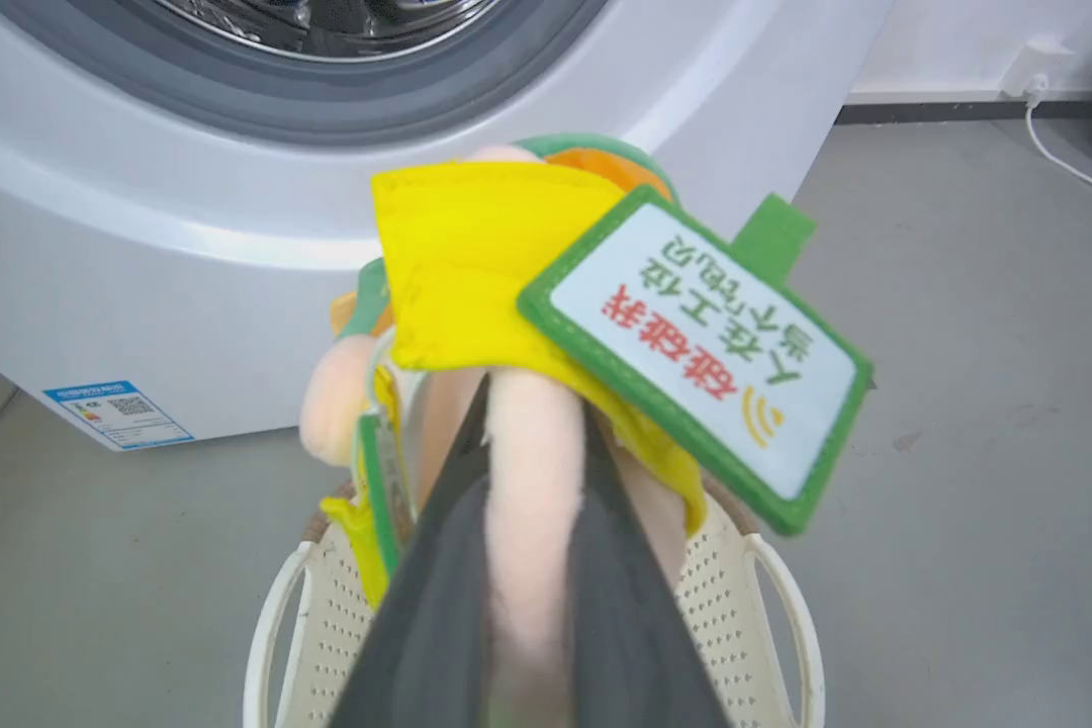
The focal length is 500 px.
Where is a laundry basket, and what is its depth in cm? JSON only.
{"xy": [721, 603], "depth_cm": 34.4}
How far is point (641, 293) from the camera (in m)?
0.076
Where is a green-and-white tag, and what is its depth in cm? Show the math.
Pixel: (662, 304)
Opposite edges: (604, 216), (850, 424)
Size in the image = √((850 - 604)² + (424 - 216)²) = 322 px
Real size ≈ 5.0 cm
Depth = focal length · real size / size in the image = 500 · 5.0 / 322 = 7.8 cm
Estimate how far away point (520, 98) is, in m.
0.291
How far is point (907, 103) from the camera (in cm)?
90.3
